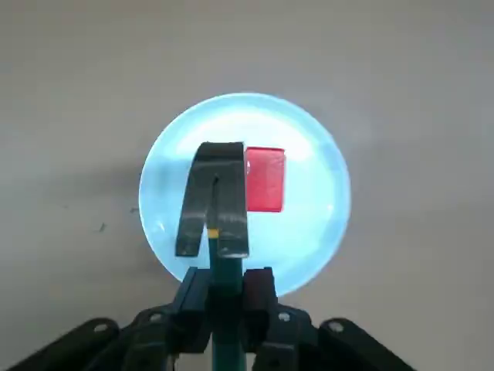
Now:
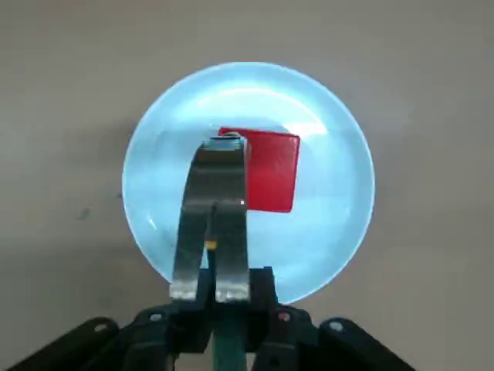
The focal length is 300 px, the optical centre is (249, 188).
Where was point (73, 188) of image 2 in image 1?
[93, 204]
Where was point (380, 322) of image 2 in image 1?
[366, 309]
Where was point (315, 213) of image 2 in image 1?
[302, 215]
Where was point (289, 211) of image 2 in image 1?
[280, 211]
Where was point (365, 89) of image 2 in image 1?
[335, 110]
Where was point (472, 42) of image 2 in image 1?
[415, 72]
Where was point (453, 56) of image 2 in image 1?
[402, 82]
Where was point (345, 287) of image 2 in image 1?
[332, 279]
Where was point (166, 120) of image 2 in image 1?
[174, 142]
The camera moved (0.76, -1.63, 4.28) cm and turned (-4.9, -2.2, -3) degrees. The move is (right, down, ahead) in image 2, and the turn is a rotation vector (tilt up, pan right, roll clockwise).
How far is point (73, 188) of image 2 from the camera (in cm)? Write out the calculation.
In image 1: (93, 204)
Lens distortion: small
Without the rotation = (93, 204) rotated by (4.9, 2.2, 3) degrees = (107, 171)
Shift in x = 107 - 73 = 34 px
Pixels from centre = 107 - 249 = -142 px
Depth = (focal length × move right - pixels from centre × move ahead) / shift = (300 × 0.76 - (-142) × 4.28) / 34 = (228 - (-607.76)) / 34 = 835.76 / 34 = 24.6 cm
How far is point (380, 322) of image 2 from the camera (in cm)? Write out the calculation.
In image 1: (366, 309)
Lens distortion: small
Without the rotation = (366, 309) rotated by (4.9, 2.2, 3) degrees = (370, 288)
Shift in y = 288 - 322 = -34 px
Pixels from centre = 288 - 188 = 100 px
Depth = (focal length × move down - pixels from centre × move ahead) / shift = (300 × (-1.63) - 100 × 4.28) / (-34) = (-489 - 428) / (-34) = -917 / (-34) = 27.0 cm
